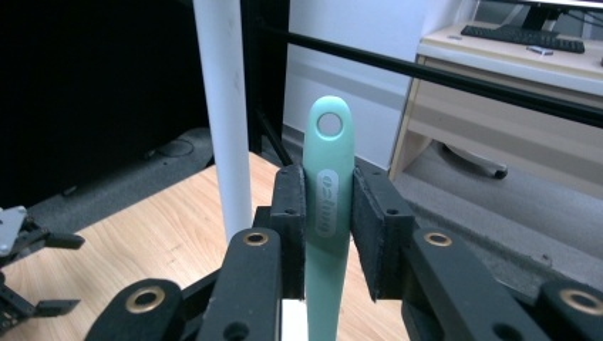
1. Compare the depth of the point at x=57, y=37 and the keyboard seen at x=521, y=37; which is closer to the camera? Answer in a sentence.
The point at x=57, y=37 is nearer.
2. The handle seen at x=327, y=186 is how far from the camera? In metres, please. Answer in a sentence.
The camera is 0.10 meters from the handle seen at x=327, y=186.
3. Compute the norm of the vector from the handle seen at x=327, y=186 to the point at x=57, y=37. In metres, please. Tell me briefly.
Roughly 1.35 meters in a straight line.
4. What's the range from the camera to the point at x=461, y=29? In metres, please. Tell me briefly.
Roughly 1.38 meters.
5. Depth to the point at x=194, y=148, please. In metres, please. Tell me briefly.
About 1.80 meters from the camera.
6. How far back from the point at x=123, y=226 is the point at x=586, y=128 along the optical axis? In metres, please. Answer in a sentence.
The point at x=586, y=128 is farther by 0.51 meters.
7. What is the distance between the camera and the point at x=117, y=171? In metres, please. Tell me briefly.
About 1.57 meters.
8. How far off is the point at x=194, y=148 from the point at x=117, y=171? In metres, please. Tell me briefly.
Just about 0.41 meters.
